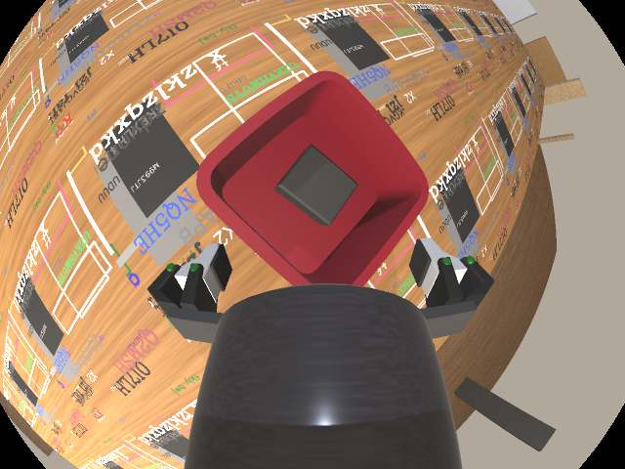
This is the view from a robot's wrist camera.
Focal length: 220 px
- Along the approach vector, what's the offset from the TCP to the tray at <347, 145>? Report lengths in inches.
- About 2.3in.
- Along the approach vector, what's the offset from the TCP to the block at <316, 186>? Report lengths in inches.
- About 1.0in.
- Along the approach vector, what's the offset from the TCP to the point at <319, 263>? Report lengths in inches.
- About 0.8in.
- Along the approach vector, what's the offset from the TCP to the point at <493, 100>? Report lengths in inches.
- About 8.5in.
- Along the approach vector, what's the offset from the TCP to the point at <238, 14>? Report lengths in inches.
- About 4.4in.
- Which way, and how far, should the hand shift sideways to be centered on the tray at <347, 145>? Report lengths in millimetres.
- 18mm to the right.
